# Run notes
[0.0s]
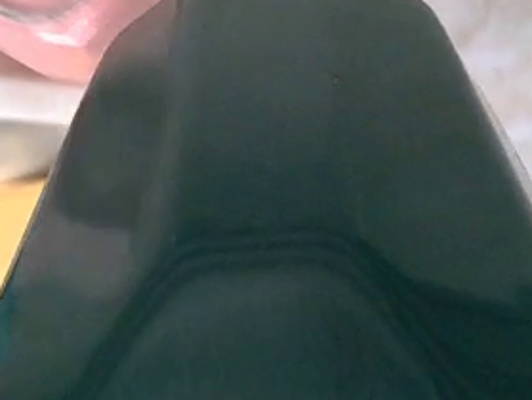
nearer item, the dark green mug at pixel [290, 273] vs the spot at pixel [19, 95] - The dark green mug at pixel [290, 273].
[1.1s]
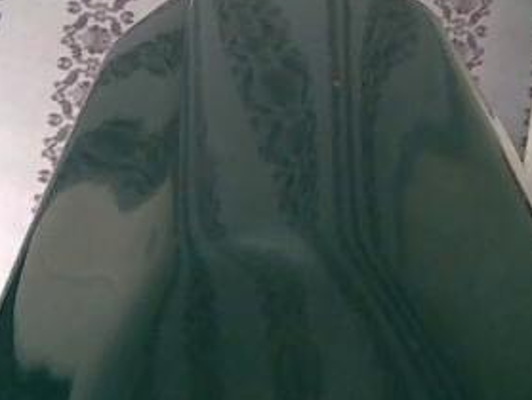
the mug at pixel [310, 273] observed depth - 3.6 in.
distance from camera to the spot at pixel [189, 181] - 3.7 in.
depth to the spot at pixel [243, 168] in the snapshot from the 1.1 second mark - 3.7 in.
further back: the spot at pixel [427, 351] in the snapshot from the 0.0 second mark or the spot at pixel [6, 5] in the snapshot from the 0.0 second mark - The spot at pixel [6, 5] in the snapshot from the 0.0 second mark.
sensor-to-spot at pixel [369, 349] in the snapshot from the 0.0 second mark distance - 2.8 in.
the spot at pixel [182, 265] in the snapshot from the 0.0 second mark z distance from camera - 3.0 in.
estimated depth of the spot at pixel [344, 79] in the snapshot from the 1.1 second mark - 3.9 in.
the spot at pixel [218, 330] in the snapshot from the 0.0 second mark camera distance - 2.9 in.
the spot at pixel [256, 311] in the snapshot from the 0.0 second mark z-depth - 2.9 in.
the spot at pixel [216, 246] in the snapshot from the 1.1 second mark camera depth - 3.6 in.
